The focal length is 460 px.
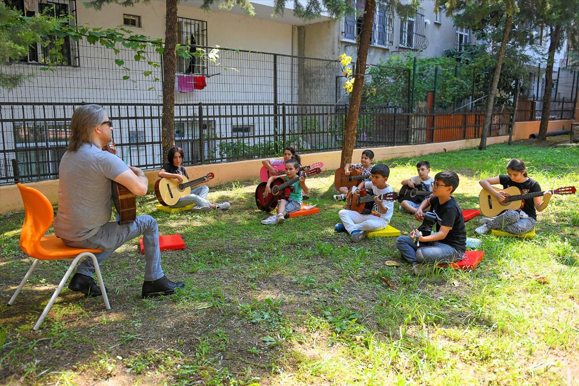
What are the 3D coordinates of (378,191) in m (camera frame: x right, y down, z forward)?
(1.21, -0.02, 6.28)

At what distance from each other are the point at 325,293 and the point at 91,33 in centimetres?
580

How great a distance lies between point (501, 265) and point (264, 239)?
9.13ft

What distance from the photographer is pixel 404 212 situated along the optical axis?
7.55m

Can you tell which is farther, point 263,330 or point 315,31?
point 315,31

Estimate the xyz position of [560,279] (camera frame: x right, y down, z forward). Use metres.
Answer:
(2.64, 0.85, 4.52)

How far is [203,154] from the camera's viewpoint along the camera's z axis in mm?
9633

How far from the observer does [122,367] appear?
9.74 feet

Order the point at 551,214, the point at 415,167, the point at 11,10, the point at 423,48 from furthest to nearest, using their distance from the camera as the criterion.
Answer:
the point at 423,48
the point at 415,167
the point at 551,214
the point at 11,10

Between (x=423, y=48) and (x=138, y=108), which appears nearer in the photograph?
(x=138, y=108)

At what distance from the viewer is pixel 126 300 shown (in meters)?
3.97

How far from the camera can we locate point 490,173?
34.9 ft

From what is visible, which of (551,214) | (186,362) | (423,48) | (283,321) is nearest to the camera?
(186,362)

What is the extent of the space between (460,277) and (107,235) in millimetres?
3343

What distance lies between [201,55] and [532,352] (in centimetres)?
687

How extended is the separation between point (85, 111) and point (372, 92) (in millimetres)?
13346

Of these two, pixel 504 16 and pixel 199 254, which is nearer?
pixel 199 254

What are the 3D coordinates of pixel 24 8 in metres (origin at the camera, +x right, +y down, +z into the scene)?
(-5.92, -4.13, 10.34)

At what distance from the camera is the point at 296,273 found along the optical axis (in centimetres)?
472

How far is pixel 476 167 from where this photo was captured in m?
12.1

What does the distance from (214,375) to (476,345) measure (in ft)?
6.20

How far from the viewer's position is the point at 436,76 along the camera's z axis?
15.3 metres

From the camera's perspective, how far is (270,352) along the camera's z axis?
127 inches
